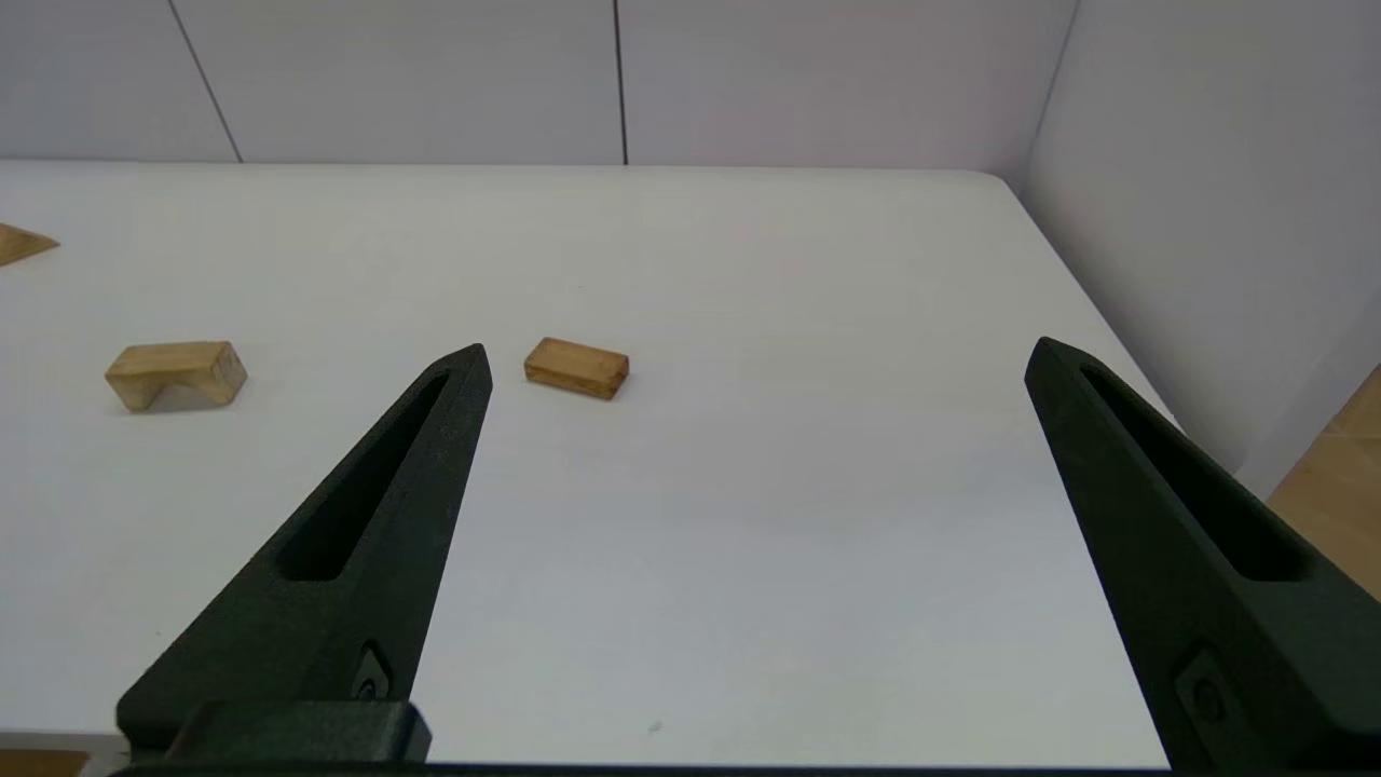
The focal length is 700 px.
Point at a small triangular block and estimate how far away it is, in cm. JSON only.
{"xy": [22, 243], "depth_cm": 55.1}
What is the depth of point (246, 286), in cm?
50.5
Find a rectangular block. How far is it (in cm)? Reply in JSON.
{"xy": [576, 366], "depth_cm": 40.0}
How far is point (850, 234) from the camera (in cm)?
56.0
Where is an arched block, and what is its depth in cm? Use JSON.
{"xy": [174, 372], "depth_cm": 38.2}
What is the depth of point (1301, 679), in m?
0.065
